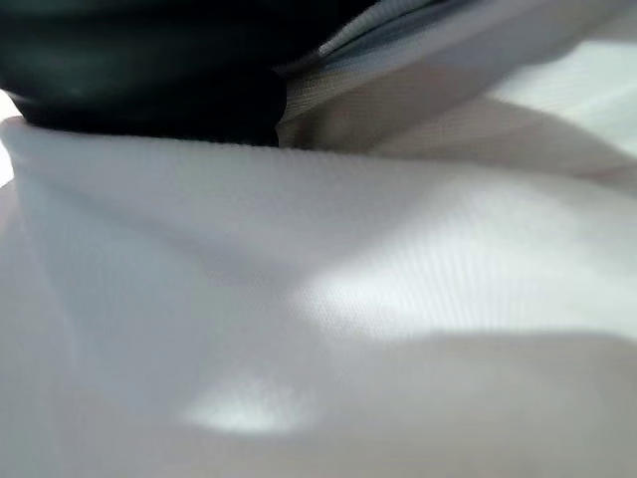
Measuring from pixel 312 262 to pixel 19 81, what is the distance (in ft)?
0.24

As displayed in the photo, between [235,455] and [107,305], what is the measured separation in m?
0.05

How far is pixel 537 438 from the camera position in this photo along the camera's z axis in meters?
0.09

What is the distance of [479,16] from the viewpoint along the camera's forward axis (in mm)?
72

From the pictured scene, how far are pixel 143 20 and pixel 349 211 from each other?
0.05 m

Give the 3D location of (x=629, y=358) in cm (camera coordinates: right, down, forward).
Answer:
(8.9, 2.9, 8.5)

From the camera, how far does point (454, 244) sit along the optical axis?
2.95 inches

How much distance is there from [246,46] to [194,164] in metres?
0.03

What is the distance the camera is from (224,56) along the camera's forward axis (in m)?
0.06

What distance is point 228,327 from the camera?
82mm

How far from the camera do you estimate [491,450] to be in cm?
8.6

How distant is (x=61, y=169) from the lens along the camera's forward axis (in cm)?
7.5

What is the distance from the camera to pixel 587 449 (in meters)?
0.08

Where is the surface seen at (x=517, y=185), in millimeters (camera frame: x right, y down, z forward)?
(51, -16, 75)
